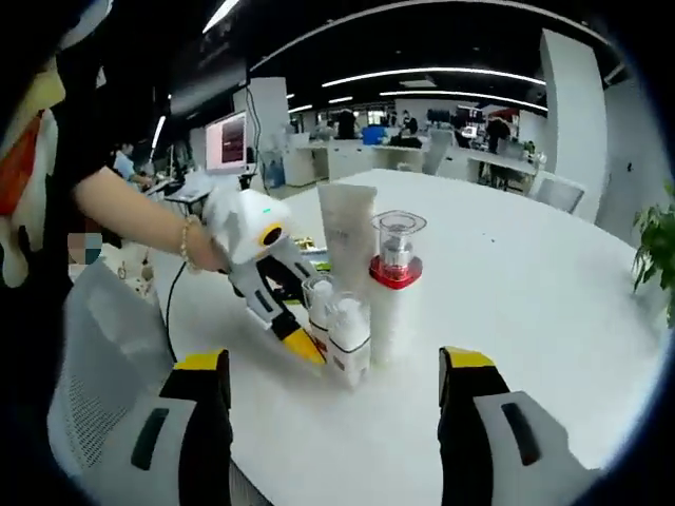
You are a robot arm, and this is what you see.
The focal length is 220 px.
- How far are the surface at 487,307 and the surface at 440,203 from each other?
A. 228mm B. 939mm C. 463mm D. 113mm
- C
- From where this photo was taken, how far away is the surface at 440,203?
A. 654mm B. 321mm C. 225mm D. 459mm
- A
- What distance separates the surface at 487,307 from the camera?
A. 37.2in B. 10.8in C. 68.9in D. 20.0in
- B
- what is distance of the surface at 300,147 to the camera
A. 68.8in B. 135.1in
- B
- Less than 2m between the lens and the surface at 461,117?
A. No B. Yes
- A
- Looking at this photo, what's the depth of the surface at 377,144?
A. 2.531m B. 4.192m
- A
